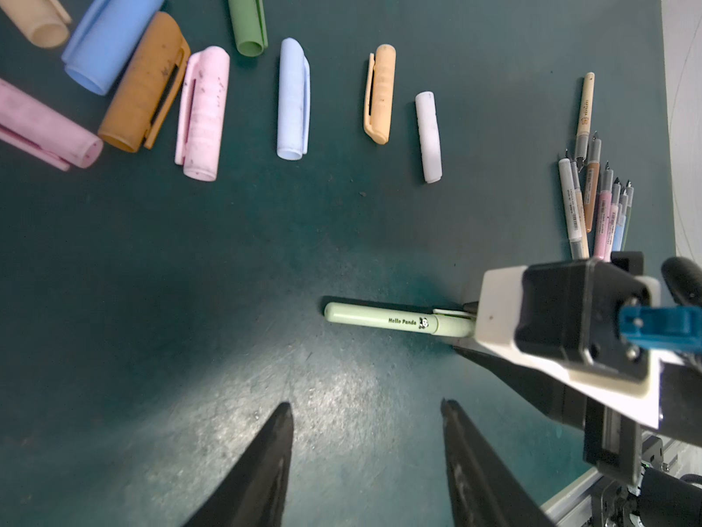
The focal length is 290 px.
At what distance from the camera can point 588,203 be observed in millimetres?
321

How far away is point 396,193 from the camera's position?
0.657 ft

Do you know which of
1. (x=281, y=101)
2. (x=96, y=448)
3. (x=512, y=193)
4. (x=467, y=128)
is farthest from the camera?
(x=512, y=193)

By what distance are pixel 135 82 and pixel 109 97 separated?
0.015m

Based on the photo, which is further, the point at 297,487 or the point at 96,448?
the point at 297,487

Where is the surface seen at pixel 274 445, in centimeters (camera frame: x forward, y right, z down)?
(8.1, -2.0, 4.5)

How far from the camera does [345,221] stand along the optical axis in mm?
181

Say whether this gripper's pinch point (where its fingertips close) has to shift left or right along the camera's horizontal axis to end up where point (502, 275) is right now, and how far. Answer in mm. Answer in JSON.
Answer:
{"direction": "right", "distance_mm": 57}

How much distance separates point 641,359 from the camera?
3.46 inches

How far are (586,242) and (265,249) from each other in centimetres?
34.0

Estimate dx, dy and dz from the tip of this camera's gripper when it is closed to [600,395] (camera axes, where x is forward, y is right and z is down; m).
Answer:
(0.009, 0.087, -0.002)

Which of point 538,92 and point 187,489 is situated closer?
point 187,489

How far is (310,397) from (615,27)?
601 mm

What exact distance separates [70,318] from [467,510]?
0.152 meters

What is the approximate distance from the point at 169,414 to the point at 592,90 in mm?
518

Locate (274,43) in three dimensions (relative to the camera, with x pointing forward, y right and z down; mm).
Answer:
(162, -42, -113)

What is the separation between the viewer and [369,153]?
0.623 feet

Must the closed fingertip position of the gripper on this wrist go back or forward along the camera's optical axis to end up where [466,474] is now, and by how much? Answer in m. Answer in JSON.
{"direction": "back", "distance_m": 0.024}

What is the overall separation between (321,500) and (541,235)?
0.281 m

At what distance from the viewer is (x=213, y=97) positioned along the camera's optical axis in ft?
0.446

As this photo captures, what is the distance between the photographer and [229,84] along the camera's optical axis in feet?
0.493

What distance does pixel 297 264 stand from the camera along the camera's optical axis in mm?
166

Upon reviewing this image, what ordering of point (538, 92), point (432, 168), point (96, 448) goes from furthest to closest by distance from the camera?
1. point (538, 92)
2. point (432, 168)
3. point (96, 448)

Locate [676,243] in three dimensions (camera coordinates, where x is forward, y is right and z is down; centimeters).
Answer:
(52.4, 61.6, -3.4)

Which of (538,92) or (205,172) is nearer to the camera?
(205,172)

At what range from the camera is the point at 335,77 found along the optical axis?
7.05 inches

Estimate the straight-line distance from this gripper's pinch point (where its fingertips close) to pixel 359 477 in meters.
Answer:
0.114
